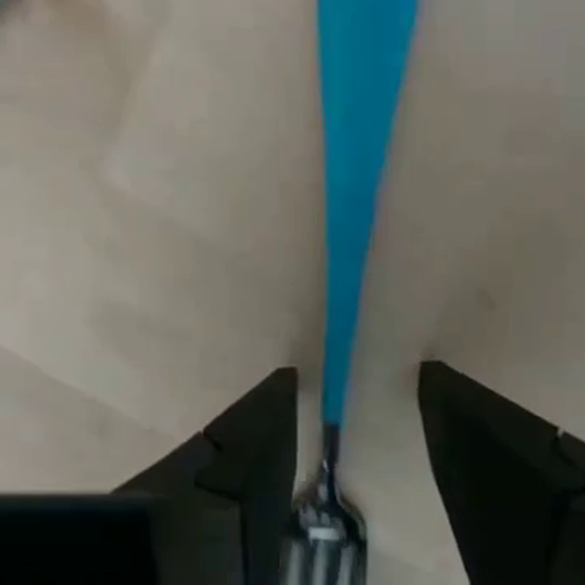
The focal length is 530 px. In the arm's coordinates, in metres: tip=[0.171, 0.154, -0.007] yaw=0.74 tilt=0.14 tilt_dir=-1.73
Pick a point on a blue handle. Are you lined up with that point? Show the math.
Blue handle: at (376, 72)
Going straight down, the gripper lands at: (358, 378)
Error right in the image ≈ 0.000 m
Error up in the image ≈ 0.059 m
Image right, in the arm's axes = (cos(yaw), sin(yaw)) = (cos(0.74), sin(0.74)) = (0.738, 0.674)
Image up, in the arm's axes = (-sin(yaw), cos(yaw)) = (-0.674, 0.738)
Move = error right × image right + error up × image up = 0.000 × (0.738, 0.674) + 0.059 × (-0.674, 0.738) = (-0.040, 0.044) m
New position = tip + move = (0.171, 0.154) + (-0.040, 0.044) = (0.131, 0.198) m
Length of the move = √((-0.040)² + 0.044²) = 0.059 m
Lined up (within 0.02 m)? 0.059 ≥ 0.02, so no
